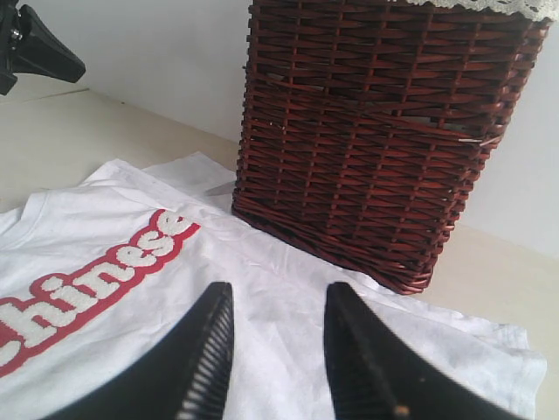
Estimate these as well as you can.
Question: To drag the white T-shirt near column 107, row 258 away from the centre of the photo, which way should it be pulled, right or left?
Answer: left

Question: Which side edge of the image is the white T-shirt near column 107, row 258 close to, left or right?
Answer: left

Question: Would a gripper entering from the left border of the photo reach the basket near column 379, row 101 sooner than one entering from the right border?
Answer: no

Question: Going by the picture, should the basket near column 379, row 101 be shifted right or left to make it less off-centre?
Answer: left

